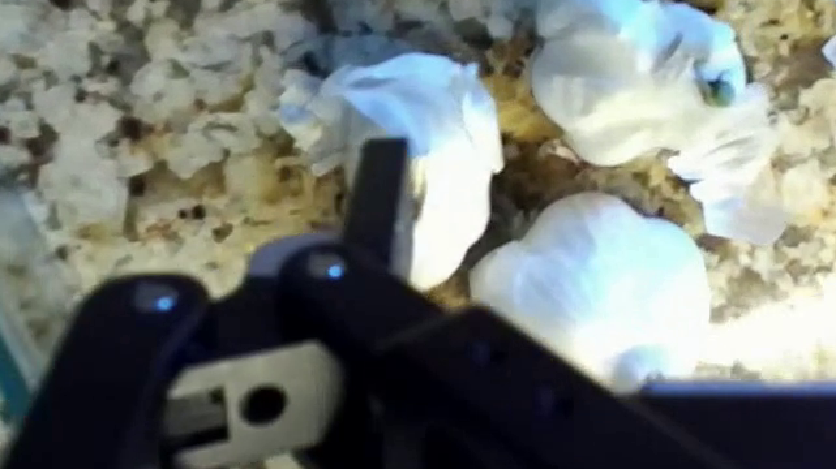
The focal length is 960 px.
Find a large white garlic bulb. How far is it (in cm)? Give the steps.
Location: (597, 282)
Endpoints: (528, 233), (703, 345)
Apparent span = sqrt((703 - 528)**2 + (345 - 233)**2) = 208 px
Physical span ~ 5.1 cm
Distance = focal length * physical span / apparent span = 960 * 5.1 / 208 = 23.5 cm
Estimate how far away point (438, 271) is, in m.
0.230
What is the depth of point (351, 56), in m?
0.249
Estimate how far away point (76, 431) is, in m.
0.087
